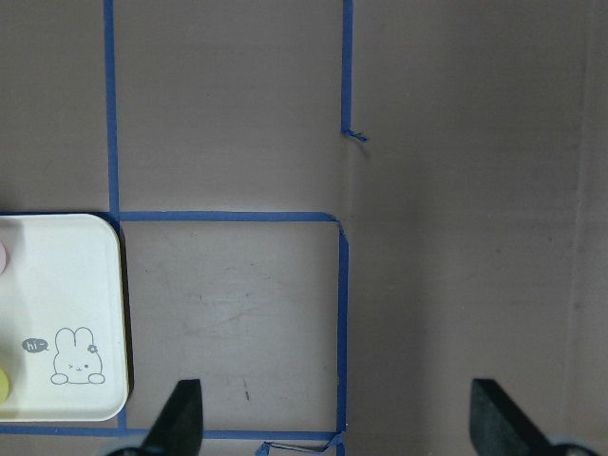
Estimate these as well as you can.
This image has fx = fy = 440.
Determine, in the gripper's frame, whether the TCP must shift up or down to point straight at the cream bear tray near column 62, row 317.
Down
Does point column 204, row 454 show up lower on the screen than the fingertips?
Yes
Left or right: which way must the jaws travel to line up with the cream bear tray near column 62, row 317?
Left
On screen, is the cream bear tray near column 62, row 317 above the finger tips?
Yes
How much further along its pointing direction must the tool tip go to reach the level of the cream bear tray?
306 mm
